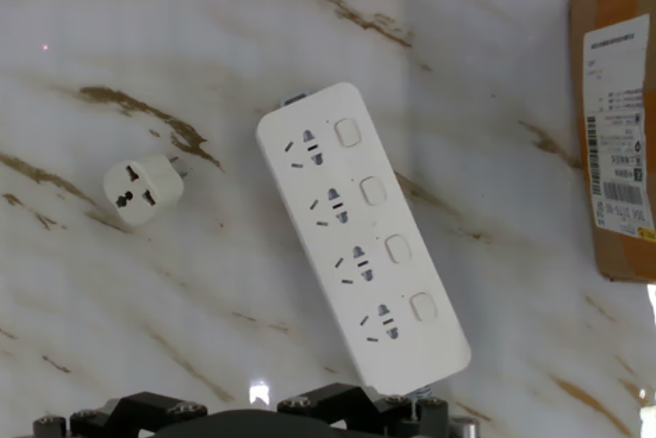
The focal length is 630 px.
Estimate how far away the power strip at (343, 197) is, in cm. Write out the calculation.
Actual size: about 20.9 cm
Edges: (300, 96), (424, 385)
Apparent size = sqrt((424 - 300)^2 + (385 - 96)^2) = 314 px
Distance = focal length * actual size / apparent size = 630 * 20.9 / 314 = 41.9 cm
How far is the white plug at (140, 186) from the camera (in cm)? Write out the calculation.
Actual size: about 4.5 cm
Edges: (114, 204), (171, 166)
Apparent size = sqrt((171 - 114)^2 + (204 - 166)^2) = 69 px
Distance = focal length * actual size / apparent size = 630 * 4.5 / 69 = 41.1 cm
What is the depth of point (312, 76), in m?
0.45
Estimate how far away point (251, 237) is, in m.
0.45
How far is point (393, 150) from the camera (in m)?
0.45
